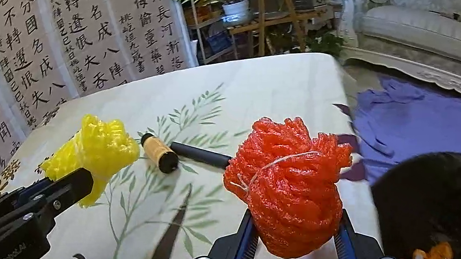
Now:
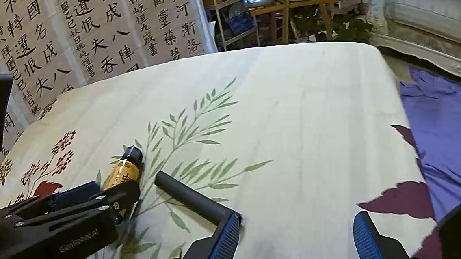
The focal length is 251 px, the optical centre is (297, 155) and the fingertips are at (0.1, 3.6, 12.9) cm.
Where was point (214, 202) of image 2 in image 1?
[216, 153]
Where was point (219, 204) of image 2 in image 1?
[220, 154]
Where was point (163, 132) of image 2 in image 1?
[170, 121]
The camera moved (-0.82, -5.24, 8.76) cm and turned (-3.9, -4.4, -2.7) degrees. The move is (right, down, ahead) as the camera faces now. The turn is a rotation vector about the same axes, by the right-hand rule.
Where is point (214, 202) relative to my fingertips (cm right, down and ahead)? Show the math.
In image 1: (216, 153)
Lens distortion: small
Without the rotation = (216, 153) rotated by (3.9, 4.4, 2.7) degrees = (237, 133)
Disparity in y = 133 - 202 = -69 px
Pixels from centre = 133 - 155 = -22 px
Depth = (focal length * move down - pixels from centre * move ahead) / disparity = (251 * (-5.24) - (-22) * 8.76) / (-69) = (-1315.24 - (-192.72)) / (-69) = -1122.52 / (-69) = 16.3 cm
Right of the camera: about -5.7 cm
Down from the camera: about 3.3 cm
Offset = (right, down, depth) - fingertips = (-5.7, 3.3, 16.3) - (0.1, 3.6, 12.9) = (-5.8, -0.3, 3.4) cm
Between the fingers? no
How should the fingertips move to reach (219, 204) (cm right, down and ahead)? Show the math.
In image 1: (220, 154)
Lens distortion: small
Without the rotation = (220, 154) rotated by (3.9, 4.4, 2.7) degrees = (241, 134)
Disparity in y = 134 - 204 = -70 px
Pixels from centre = 134 - 155 = -21 px
Depth = (focal length * move down - pixels from centre * move ahead) / disparity = (251 * (-5.24) - (-21) * 8.76) / (-70) = (-1315.24 - (-183.96)) / (-70) = -1131.28 / (-70) = 16.2 cm
Right of the camera: about -5.3 cm
Down from the camera: about 3.4 cm
Offset = (right, down, depth) - fingertips = (-5.3, 3.4, 16.2) - (0.1, 3.6, 12.9) = (-5.4, -0.2, 3.3) cm
Between the fingers? no
